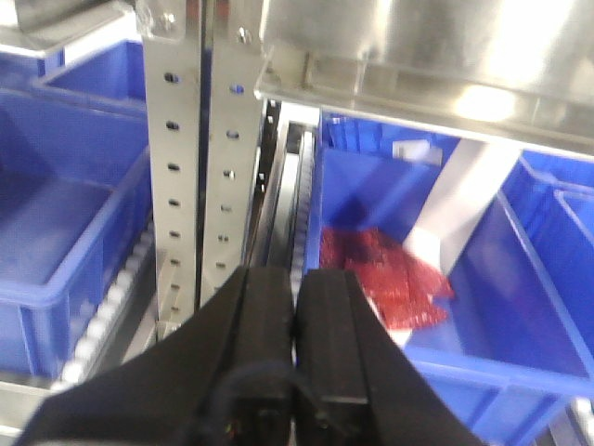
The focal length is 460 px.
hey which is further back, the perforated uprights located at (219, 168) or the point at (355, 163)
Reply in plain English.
I think the point at (355, 163).
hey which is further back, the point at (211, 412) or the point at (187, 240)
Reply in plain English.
I think the point at (187, 240).
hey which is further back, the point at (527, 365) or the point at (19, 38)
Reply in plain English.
I think the point at (527, 365).
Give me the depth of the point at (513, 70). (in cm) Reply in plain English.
Roughly 25.4 cm.
